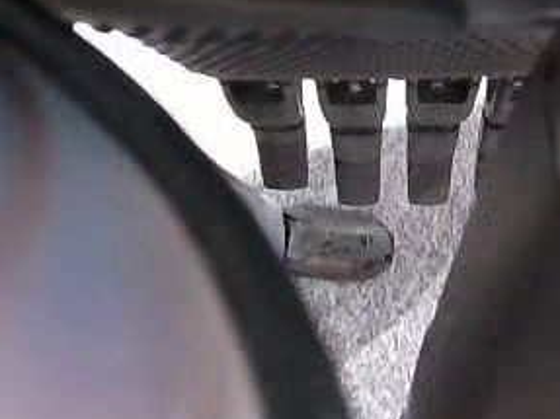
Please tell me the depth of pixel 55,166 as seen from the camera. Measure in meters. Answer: 0.085 meters
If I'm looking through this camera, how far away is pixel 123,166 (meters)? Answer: 0.084 meters
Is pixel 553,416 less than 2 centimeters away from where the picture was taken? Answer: no
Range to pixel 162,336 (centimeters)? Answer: 11.6 centimeters
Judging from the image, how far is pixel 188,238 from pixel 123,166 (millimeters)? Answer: 23 millimeters
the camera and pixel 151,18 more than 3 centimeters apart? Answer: yes
